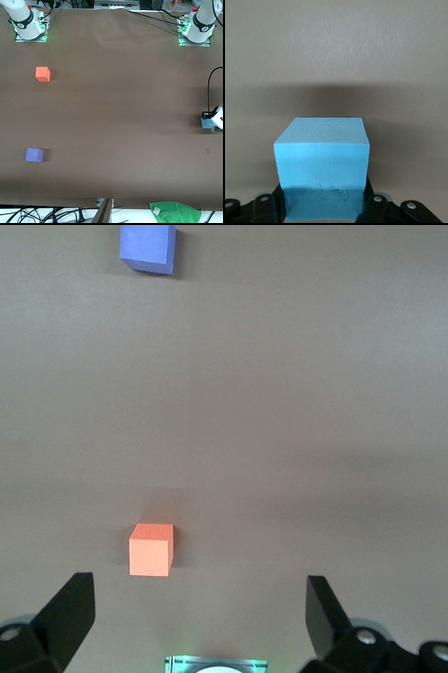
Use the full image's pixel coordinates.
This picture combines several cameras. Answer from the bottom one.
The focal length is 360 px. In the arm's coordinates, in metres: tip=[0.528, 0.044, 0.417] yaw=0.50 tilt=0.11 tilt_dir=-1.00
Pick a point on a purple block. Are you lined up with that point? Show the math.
Purple block: pixel (146, 247)
Spot straight below the gripper: (215, 429)
Offset right in the image ~ -0.083 m
Offset up in the image ~ 0.248 m
Image right, in the arm's axes = (cos(yaw), sin(yaw)) = (cos(0.50), sin(0.50)) = (0.878, 0.479)
Image up, in the arm's axes = (-sin(yaw), cos(yaw)) = (-0.479, 0.878)
Move = offset right * image right + offset up * image up = -0.083 * (0.878, 0.479) + 0.248 * (-0.479, 0.878) = (-0.192, 0.178) m
Target = tip + move = (0.528, 0.044) + (-0.192, 0.178) = (0.336, 0.222) m
Distance to move = sqrt((-0.192)**2 + 0.178**2) = 0.262 m
Lined up (within 0.02 m)? 0.262 >= 0.02, so no
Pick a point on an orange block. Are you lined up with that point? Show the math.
Orange block: pixel (150, 550)
Spot straight below the gripper: (215, 429)
Offset right in the image ~ -0.103 m
Offset up in the image ~ -0.182 m
Image right, in the arm's axes = (cos(yaw), sin(yaw)) = (cos(0.50), sin(0.50)) = (0.878, 0.479)
Image up, in the arm's axes = (-sin(yaw), cos(yaw)) = (-0.479, 0.878)
Move = offset right * image right + offset up * image up = -0.103 * (0.878, 0.479) + (-0.182) * (-0.479, 0.878) = (-0.003, -0.209) m
Target = tip + move = (0.528, 0.044) + (-0.003, -0.209) = (0.525, -0.165) m
Distance to move = sqrt((-0.003)**2 + (-0.209)**2) = 0.209 m
Lined up (within 0.02 m)? 0.209 >= 0.02, so no
